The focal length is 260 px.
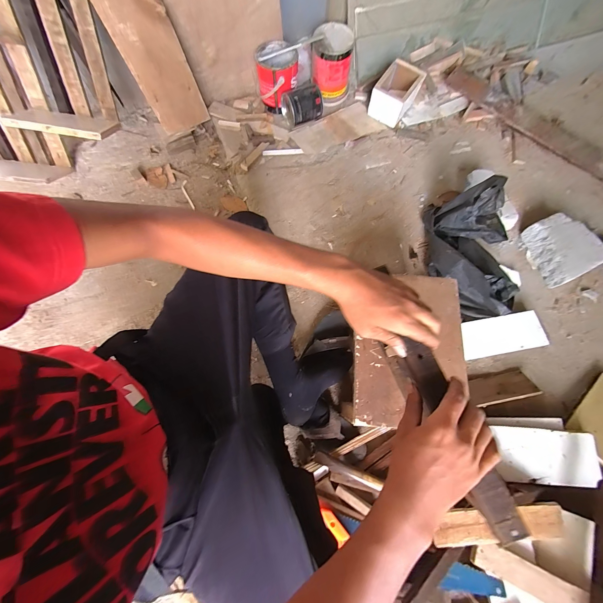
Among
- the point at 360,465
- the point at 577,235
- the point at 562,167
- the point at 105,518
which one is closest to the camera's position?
the point at 105,518

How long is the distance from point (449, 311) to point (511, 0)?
1.431 metres

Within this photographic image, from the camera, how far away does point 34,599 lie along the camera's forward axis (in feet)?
0.603

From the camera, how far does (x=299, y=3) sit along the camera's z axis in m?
1.069

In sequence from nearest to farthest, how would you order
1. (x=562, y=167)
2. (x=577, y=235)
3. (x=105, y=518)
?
(x=105, y=518) < (x=577, y=235) < (x=562, y=167)

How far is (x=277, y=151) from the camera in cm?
95.1

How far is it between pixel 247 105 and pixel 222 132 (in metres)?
0.155

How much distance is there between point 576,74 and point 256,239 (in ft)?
5.652

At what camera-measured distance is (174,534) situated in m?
0.352

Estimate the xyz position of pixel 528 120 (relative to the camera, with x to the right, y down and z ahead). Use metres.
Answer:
(0.871, -0.695, 0.989)

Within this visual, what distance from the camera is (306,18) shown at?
109.8cm

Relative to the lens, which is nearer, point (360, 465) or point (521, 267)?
point (360, 465)

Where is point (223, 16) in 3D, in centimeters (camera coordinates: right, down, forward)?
(-25.3, -92.0, 83.4)

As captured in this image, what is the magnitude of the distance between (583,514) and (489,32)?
166.7 cm

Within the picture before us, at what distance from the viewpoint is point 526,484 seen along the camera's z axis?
1.935 ft

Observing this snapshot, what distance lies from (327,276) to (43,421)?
0.293m

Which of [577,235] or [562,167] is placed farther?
[562,167]

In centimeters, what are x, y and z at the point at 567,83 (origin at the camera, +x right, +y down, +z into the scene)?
(112.4, -91.9, 109.0)

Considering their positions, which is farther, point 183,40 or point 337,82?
point 337,82

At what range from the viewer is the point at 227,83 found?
97.7 centimetres

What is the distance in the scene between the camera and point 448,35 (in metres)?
1.032

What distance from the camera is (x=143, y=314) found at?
2.649 feet

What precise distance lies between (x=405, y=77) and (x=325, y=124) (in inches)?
12.63
